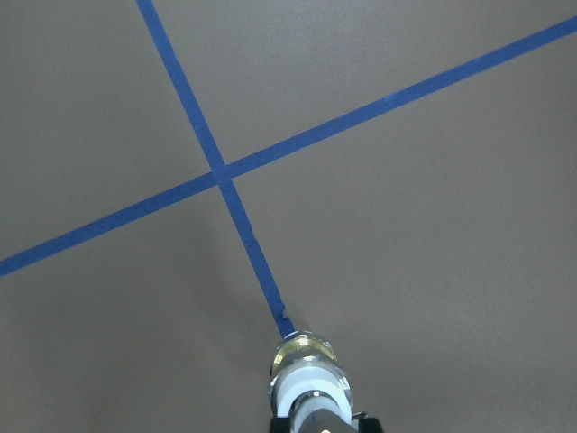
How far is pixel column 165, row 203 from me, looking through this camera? 0.281 metres
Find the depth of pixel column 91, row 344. 0.278 metres
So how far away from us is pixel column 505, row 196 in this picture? 0.282 metres
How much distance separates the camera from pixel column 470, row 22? 0.285 metres
